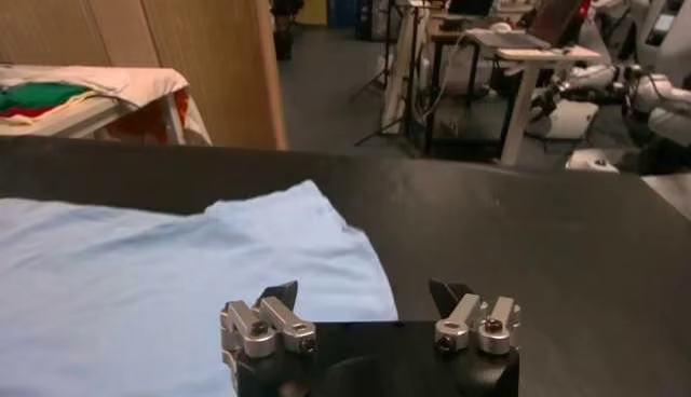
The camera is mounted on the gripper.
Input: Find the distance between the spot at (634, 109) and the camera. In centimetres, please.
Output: 118.2 cm from the camera.
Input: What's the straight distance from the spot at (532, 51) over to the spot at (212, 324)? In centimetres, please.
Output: Roughly 154.1 cm in a straight line.
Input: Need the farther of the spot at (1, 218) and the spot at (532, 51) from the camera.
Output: The spot at (532, 51), I'd say.
